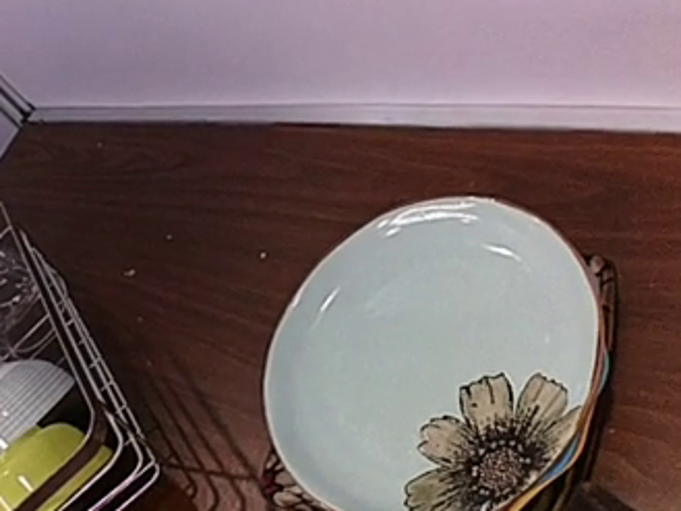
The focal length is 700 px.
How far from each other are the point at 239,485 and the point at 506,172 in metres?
0.290

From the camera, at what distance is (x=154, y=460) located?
467 mm

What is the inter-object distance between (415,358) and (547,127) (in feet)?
0.743

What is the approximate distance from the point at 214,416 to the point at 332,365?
0.422 ft

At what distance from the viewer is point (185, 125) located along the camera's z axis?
0.703 metres

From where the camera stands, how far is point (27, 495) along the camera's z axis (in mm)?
392

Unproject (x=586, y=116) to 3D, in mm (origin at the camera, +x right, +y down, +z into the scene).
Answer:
(188, -100, 504)

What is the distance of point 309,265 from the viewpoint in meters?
0.538

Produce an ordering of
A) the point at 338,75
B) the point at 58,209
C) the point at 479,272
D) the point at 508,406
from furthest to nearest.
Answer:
the point at 58,209
the point at 338,75
the point at 479,272
the point at 508,406

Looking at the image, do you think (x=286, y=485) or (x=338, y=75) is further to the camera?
(x=338, y=75)

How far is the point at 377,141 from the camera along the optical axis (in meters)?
0.578

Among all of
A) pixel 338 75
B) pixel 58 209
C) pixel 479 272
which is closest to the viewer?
pixel 479 272

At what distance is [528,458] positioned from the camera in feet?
1.091

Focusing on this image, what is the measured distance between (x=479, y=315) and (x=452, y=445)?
75 mm

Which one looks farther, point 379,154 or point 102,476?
point 379,154

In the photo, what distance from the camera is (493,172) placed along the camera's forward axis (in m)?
0.511

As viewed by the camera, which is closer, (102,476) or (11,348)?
(102,476)

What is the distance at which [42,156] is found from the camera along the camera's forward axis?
31.55 inches

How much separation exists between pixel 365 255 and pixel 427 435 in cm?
12.0

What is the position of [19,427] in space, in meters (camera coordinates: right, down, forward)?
(-0.223, 0.127, 0.453)

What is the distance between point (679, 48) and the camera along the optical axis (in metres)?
0.432

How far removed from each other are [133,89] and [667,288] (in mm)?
607

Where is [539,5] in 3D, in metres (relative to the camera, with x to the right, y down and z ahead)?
(0.140, -0.167, 0.449)
